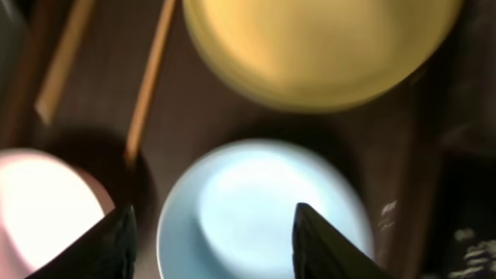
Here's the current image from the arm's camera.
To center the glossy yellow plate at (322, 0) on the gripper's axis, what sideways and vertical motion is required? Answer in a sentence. In the gripper's frame, pointing the fingers straight at the glossy yellow plate at (322, 0) calls for a shift of 8.3 cm right and 4.1 cm up.
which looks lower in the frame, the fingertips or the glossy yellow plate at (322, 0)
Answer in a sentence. In the frame, the fingertips appear lower than the glossy yellow plate at (322, 0).
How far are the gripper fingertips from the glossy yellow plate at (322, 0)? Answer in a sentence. The glossy yellow plate lies roughly 21.1 cm from the fingertips.
